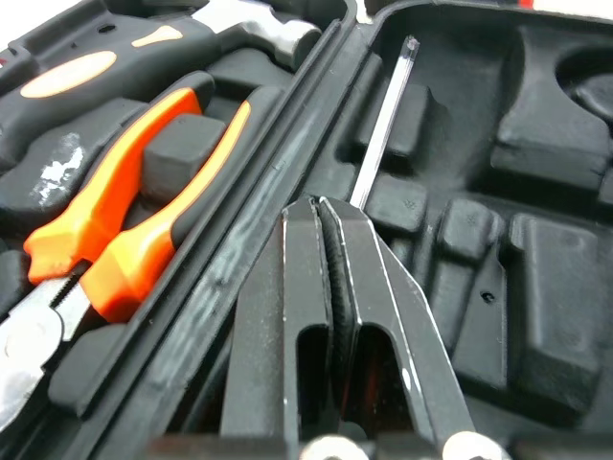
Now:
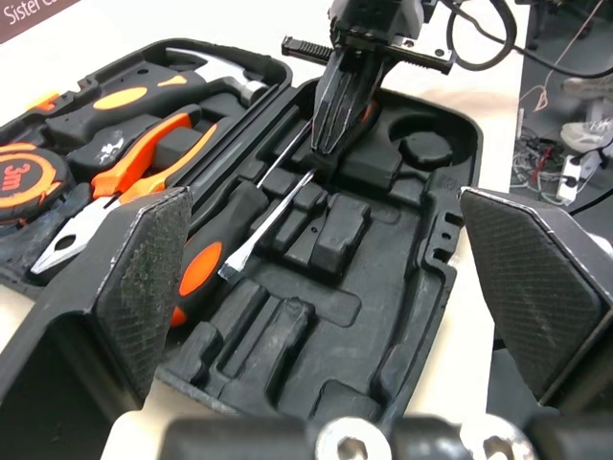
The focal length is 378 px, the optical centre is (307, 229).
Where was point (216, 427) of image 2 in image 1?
on the gripper
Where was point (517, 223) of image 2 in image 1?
moved
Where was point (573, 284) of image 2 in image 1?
on the gripper
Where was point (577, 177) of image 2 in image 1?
out of view
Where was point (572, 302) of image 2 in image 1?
on the gripper
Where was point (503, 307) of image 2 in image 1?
on the gripper
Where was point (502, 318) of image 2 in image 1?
on the gripper
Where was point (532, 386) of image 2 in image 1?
on the gripper
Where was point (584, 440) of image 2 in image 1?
on the gripper
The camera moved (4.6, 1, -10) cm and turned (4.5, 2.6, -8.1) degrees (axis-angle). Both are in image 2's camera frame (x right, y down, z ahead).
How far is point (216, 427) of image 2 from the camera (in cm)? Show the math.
Match in image 1: it moves with the camera, so can't triangulate
Depth ≈ 5.1 cm
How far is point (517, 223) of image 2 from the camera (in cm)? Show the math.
Match in image 1: it moved, so can't triangulate
Depth ≈ 7.5 cm
